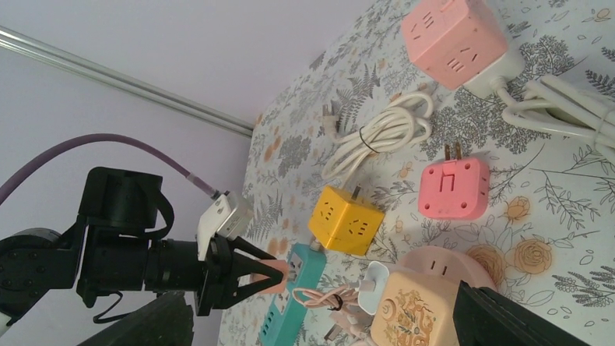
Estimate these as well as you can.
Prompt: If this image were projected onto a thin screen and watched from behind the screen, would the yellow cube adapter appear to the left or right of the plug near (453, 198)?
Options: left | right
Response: right

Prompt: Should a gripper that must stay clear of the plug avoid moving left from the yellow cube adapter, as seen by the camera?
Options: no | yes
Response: no

